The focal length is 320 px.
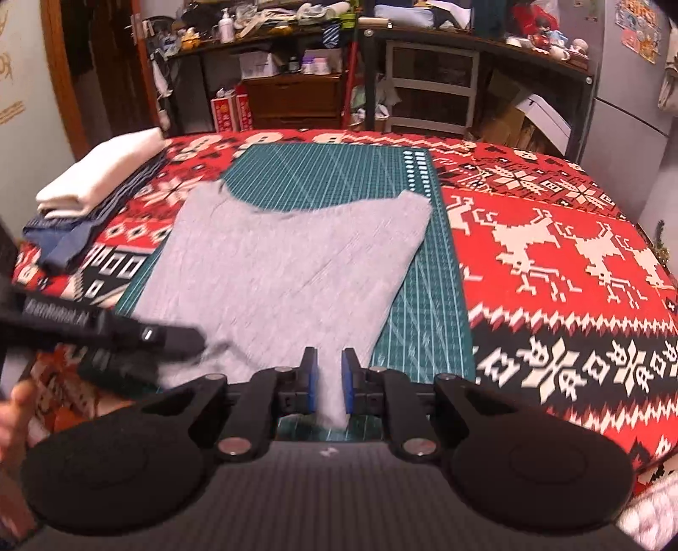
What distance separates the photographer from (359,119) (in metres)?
1.295

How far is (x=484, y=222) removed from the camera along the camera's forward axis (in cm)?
31.7

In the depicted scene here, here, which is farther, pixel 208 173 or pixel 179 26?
pixel 179 26

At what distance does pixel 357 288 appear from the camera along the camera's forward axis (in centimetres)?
22.5

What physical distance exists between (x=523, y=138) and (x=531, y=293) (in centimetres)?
120.2

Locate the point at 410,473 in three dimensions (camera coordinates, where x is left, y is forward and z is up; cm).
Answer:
(-1.5, 4.8, -3.5)

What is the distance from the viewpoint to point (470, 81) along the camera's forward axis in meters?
1.220

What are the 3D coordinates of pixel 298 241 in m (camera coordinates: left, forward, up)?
(0.024, 0.273, 0.032)

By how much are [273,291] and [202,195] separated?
0.610 feet

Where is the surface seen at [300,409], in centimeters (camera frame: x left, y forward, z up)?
(0.8, 8.9, -3.9)

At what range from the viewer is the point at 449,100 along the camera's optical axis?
1.322 metres

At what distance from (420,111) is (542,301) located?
1.493 metres

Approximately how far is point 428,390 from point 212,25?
1.879 m

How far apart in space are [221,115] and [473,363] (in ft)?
6.121

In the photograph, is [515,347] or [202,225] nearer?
[515,347]

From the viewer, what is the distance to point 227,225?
291mm

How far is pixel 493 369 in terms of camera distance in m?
0.191

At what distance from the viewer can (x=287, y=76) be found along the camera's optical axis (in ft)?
4.199

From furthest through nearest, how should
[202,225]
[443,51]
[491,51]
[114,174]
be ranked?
[443,51]
[491,51]
[114,174]
[202,225]

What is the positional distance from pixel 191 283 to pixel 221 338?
0.220ft

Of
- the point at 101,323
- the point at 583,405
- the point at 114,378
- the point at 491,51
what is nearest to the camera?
the point at 101,323

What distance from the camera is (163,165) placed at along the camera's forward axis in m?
0.485

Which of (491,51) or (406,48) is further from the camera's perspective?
(406,48)
